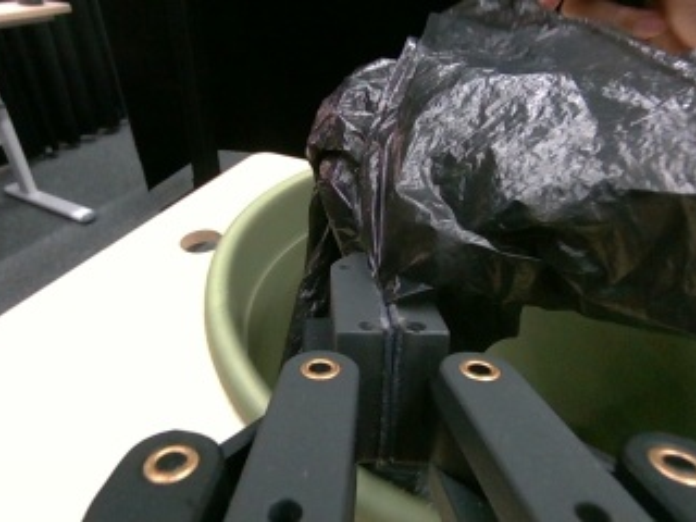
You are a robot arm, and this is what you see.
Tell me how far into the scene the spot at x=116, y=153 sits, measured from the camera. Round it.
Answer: Looks like 224cm.
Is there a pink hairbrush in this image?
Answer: no
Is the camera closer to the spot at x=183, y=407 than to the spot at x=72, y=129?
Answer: yes
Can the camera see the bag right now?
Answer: yes
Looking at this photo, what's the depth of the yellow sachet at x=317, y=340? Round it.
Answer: I don't see a yellow sachet.
